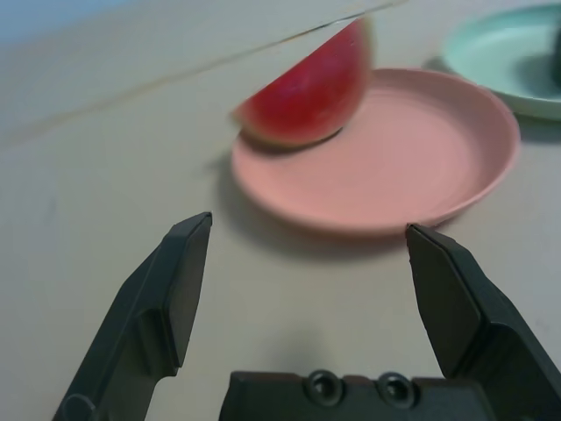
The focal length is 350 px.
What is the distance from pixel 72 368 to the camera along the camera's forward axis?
0.604ft

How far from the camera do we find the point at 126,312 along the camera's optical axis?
7.8 cm

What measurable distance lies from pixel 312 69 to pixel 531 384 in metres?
0.223

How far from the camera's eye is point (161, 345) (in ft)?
0.280

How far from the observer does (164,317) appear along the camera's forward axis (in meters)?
0.081

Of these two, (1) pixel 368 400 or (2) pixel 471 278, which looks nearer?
(1) pixel 368 400

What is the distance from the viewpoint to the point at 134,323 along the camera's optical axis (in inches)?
2.96

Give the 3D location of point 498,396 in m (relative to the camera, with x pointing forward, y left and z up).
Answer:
(0.079, -0.050, -0.042)

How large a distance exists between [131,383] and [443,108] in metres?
0.271

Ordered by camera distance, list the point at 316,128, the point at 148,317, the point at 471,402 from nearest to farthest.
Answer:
the point at 471,402 < the point at 148,317 < the point at 316,128

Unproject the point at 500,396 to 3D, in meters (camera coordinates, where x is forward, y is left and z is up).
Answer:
(0.078, -0.050, -0.042)

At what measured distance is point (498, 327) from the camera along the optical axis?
0.253 ft

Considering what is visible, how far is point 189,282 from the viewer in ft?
0.327

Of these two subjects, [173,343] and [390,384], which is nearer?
[390,384]

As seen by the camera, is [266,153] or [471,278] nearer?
[471,278]

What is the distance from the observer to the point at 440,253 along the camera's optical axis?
0.099m

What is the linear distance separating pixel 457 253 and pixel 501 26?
33.9 cm

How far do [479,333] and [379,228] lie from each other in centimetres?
11.1

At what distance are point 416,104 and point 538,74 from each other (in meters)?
0.109

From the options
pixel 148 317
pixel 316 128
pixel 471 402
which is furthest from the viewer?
pixel 316 128

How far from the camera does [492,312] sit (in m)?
0.079

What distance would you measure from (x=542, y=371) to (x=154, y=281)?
8.6 cm

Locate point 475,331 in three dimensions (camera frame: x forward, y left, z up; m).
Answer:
(0.081, -0.046, -0.028)
